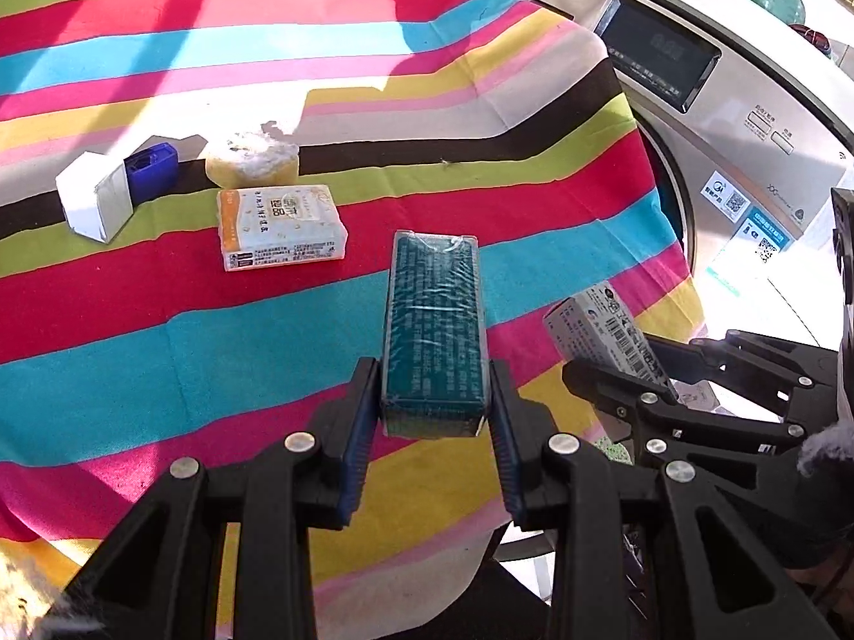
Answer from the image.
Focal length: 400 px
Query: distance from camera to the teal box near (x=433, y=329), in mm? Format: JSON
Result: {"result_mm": 121}
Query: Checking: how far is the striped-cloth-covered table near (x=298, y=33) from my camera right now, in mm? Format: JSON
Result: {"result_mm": 402}
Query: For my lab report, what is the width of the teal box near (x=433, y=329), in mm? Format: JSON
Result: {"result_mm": 31}
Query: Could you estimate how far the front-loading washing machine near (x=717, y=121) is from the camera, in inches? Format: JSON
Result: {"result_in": 13.6}
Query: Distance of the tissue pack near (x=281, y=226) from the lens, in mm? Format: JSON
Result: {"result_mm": 209}
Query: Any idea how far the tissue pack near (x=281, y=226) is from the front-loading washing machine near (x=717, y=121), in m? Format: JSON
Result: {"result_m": 0.458}
